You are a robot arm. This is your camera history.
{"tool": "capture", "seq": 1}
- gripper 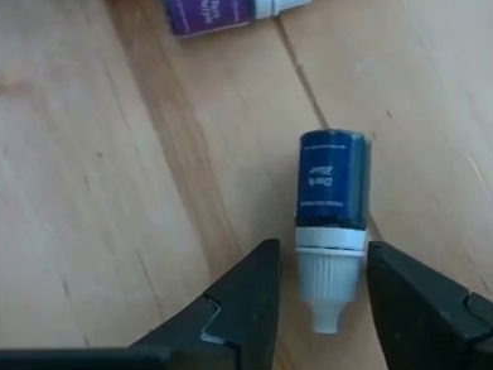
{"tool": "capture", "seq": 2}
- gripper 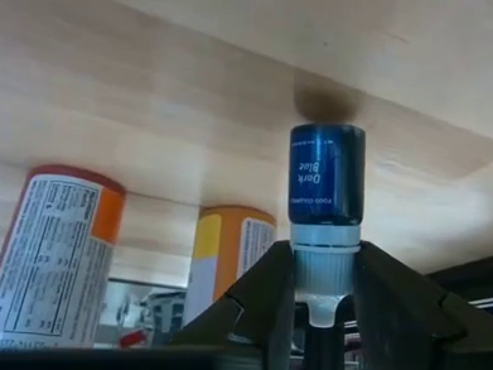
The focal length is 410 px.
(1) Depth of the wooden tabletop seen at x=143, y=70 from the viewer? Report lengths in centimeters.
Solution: 9.6
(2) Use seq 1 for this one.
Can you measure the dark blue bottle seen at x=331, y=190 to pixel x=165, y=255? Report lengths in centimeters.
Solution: 4.7
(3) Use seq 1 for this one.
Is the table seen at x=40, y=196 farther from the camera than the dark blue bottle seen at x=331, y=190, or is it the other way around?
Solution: table
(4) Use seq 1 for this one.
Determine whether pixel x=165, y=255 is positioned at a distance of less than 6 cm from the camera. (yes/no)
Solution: No.
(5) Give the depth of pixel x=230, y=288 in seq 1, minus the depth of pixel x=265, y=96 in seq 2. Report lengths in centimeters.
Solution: -2.2
